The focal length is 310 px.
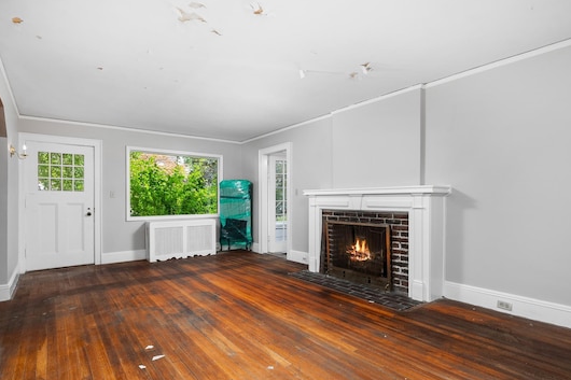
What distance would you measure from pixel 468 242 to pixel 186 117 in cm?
414

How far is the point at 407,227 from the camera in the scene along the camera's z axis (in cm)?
351

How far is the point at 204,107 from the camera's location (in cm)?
429

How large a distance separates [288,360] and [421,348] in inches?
39.1

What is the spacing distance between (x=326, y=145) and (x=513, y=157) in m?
2.46

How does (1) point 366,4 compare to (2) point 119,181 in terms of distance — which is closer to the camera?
(1) point 366,4

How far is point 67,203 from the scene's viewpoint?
4831 mm

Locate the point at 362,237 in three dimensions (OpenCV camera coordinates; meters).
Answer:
(0.98, 0.62, 3.97)

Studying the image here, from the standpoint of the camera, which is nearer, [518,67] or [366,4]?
[366,4]

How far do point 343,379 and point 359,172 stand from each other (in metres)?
2.88

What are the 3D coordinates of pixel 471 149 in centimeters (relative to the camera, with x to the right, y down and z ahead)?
(190, -41, 325)

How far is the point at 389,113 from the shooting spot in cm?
391

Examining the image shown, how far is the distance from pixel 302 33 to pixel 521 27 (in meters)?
1.68

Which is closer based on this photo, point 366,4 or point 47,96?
point 366,4

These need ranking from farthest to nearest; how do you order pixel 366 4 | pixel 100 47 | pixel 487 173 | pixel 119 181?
pixel 119 181 > pixel 487 173 > pixel 100 47 > pixel 366 4

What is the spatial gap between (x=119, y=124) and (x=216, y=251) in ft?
9.46

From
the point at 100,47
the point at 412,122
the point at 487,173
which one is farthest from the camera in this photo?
the point at 412,122

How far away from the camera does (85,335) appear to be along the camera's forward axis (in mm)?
2383

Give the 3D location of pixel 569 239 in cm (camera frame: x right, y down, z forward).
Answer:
(237, 42, 264)

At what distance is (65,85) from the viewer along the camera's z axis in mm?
3431

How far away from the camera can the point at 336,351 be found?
215 cm

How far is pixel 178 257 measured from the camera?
5486 millimetres

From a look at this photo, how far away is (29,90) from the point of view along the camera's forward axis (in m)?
3.58
